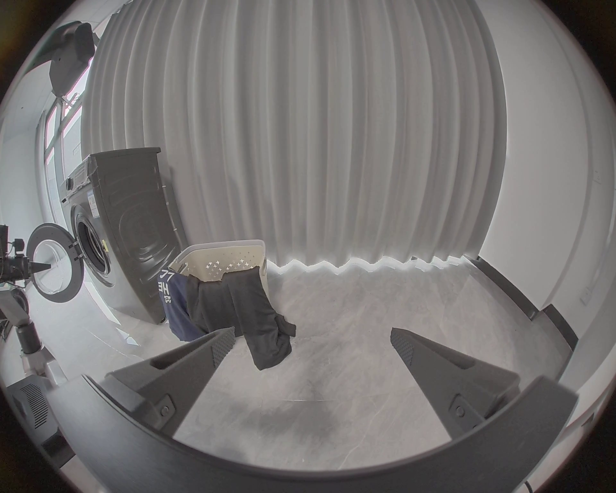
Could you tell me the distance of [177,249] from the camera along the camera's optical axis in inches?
32.86

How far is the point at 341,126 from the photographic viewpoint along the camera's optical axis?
0.713 metres

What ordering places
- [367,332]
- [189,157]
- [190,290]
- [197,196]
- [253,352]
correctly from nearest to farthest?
[190,290]
[253,352]
[367,332]
[189,157]
[197,196]

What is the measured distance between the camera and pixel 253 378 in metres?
0.507

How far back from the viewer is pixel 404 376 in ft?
1.592

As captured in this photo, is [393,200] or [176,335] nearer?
[176,335]

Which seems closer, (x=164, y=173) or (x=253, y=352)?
(x=253, y=352)

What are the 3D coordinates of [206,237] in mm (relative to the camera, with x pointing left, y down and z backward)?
(725, -63, -1077)

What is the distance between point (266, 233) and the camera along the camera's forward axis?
3.384 feet

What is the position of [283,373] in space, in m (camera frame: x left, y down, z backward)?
(0.094, 0.485, -0.532)

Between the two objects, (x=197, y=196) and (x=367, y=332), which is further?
(x=197, y=196)

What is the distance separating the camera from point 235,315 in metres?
0.526

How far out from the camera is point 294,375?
529 millimetres

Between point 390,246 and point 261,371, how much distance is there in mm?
1071

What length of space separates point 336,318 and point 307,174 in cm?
75.8

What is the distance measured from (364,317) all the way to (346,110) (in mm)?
1026

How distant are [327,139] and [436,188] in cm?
74.3

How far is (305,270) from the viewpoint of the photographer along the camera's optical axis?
3.735 feet

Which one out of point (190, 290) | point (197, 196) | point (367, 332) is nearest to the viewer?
point (190, 290)

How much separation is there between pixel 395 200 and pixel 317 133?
58.7 centimetres

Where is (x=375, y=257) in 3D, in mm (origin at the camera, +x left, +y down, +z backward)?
(-470, 80, -1113)

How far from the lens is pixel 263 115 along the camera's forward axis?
2.277ft

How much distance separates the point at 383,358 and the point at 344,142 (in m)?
1.011
